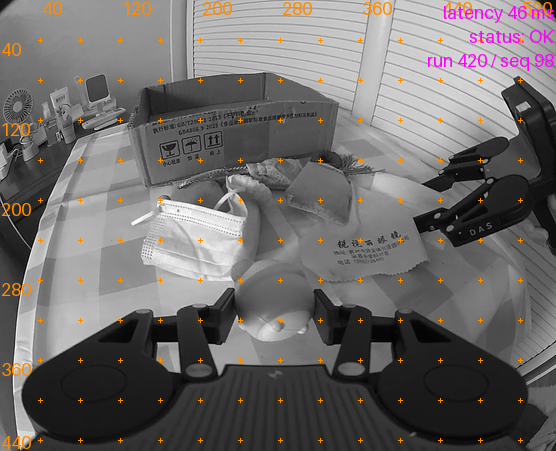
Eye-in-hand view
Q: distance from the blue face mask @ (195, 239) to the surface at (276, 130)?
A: 167 mm
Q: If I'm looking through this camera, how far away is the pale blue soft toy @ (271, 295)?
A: 119 mm
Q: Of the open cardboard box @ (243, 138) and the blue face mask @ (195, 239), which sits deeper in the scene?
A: the open cardboard box
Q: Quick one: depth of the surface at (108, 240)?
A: 211 mm
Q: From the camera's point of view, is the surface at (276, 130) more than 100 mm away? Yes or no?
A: yes
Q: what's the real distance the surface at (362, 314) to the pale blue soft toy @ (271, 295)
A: 45 mm
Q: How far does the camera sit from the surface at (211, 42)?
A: 707 mm
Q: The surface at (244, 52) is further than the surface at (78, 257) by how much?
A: 456 mm
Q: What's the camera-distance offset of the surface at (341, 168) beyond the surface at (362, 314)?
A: 218 mm
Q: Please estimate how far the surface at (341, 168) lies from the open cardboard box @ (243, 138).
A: 125 mm
